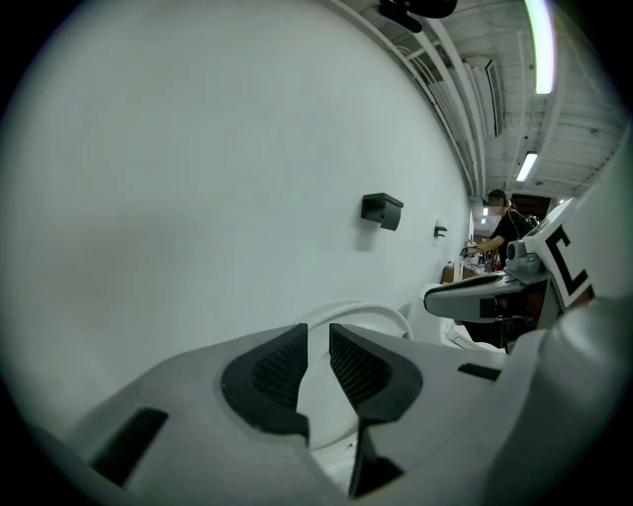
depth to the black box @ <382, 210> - 53.5 cm
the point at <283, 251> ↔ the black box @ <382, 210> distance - 39.8 cm
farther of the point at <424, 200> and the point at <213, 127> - the point at <424, 200>
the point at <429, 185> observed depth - 102.5 cm
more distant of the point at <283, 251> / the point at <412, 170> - the point at <412, 170>
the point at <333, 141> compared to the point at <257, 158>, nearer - the point at <257, 158>
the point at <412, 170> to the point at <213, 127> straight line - 108.5 cm
